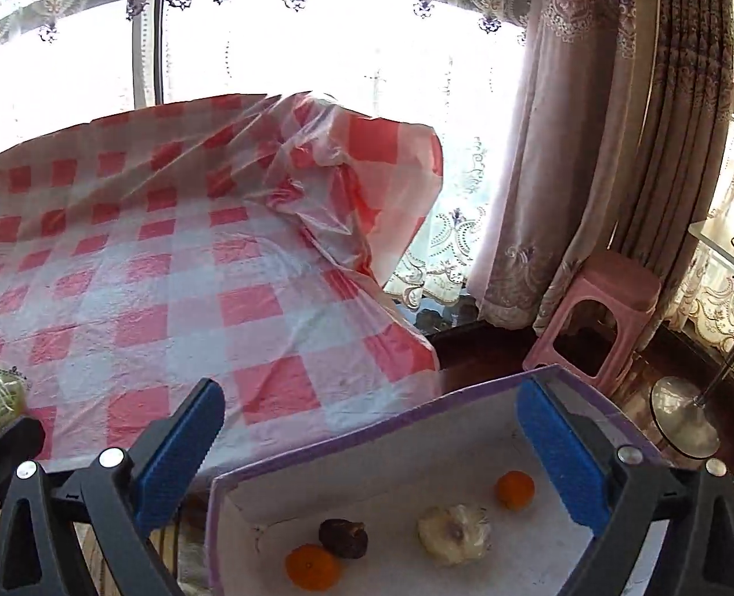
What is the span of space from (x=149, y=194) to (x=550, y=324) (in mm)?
1173

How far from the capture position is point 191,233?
44.9 cm

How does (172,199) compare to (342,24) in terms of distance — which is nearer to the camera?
(172,199)

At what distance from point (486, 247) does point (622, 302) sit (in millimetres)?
482

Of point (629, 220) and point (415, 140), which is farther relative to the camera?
point (629, 220)

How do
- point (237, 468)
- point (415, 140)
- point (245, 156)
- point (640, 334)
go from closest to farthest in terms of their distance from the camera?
1. point (237, 468)
2. point (415, 140)
3. point (245, 156)
4. point (640, 334)

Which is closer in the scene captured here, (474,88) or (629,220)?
(474,88)

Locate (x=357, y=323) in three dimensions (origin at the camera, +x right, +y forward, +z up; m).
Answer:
(-0.008, 0.326, -0.023)

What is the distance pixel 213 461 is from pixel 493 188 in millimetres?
1066

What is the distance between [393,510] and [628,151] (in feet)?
4.386

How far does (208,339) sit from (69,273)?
272 mm

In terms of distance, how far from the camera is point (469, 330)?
4.417 feet

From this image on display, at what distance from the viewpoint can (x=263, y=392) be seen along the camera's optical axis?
25.6 centimetres

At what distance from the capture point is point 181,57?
0.542 meters

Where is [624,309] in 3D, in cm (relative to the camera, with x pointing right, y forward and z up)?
(73.9, 83.9, -4.3)

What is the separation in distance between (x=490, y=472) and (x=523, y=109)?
36.10 inches

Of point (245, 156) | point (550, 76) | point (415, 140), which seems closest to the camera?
point (415, 140)

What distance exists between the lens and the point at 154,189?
0.531 metres

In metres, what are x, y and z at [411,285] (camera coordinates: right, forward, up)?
(0.148, 1.197, 0.042)

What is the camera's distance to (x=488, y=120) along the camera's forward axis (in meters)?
0.896

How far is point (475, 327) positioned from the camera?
128.1 cm

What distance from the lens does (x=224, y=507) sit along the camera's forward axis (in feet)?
0.622

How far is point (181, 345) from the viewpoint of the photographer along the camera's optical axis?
0.284 metres
